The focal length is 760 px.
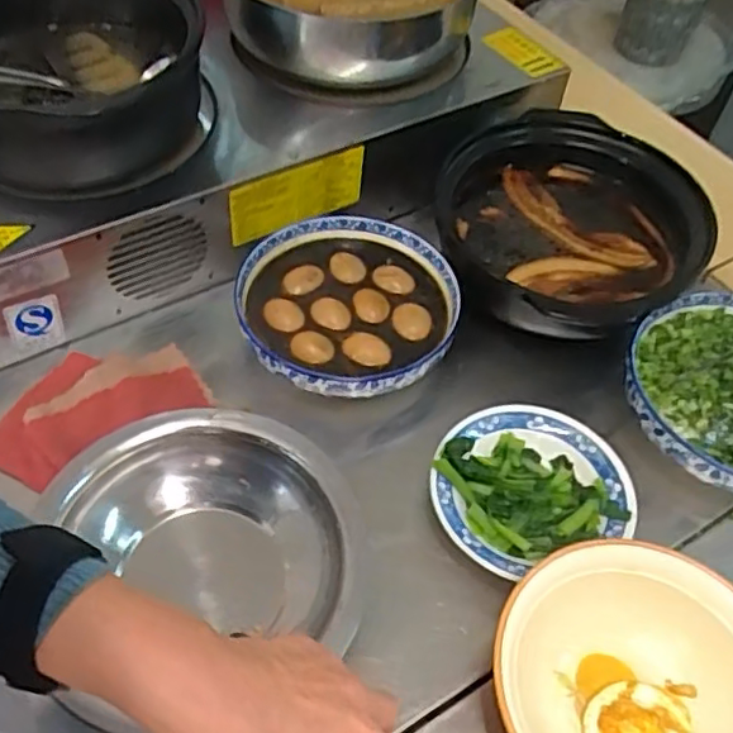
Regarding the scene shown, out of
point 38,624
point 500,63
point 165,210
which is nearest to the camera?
point 38,624

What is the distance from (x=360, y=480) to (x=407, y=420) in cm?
9.5

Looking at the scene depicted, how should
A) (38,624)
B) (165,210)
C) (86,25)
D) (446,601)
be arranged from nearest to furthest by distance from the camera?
(38,624) → (446,601) → (165,210) → (86,25)

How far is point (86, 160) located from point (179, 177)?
0.09m

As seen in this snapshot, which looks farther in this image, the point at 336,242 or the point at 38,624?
the point at 336,242

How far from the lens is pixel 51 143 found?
0.68m

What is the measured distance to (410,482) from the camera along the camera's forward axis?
2.282 ft

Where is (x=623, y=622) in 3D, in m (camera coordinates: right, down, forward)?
(0.196, 0.196, 0.585)

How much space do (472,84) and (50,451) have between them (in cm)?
58.6

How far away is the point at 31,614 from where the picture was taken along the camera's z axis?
31.9 cm

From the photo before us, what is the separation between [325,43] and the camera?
31.92 inches

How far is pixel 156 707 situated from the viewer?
31.5 centimetres

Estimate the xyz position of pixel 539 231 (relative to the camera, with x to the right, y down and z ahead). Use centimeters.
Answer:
(18.8, -14.7, 83.8)

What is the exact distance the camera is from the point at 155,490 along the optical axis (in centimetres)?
60.4

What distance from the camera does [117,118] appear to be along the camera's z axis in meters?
0.69

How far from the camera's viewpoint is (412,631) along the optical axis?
0.62 m

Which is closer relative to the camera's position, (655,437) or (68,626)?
(68,626)

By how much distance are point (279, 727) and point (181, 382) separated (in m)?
0.45

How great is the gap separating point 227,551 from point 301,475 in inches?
3.64

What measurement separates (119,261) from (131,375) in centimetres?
11.2

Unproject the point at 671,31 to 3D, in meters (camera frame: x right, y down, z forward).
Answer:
(0.554, -0.610, 1.424)

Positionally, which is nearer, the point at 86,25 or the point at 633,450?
the point at 633,450

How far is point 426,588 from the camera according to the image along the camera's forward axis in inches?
25.21
